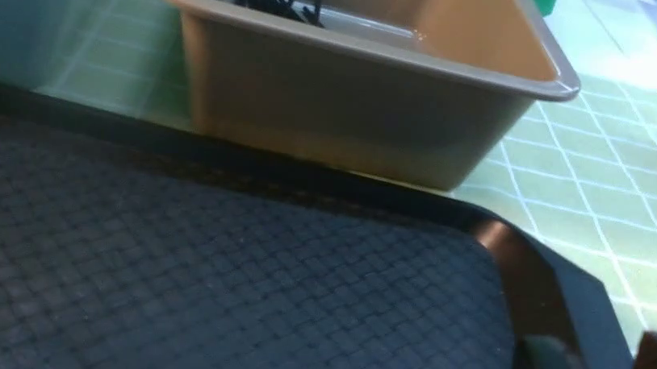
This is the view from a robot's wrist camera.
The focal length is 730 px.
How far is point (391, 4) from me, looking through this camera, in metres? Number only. 0.636
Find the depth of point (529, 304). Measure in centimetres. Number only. 34.4
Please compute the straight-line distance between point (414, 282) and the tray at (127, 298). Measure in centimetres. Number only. 13.7
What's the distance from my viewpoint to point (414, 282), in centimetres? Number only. 35.9
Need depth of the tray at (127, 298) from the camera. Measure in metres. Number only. 0.308
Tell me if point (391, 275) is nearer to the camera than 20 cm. No.
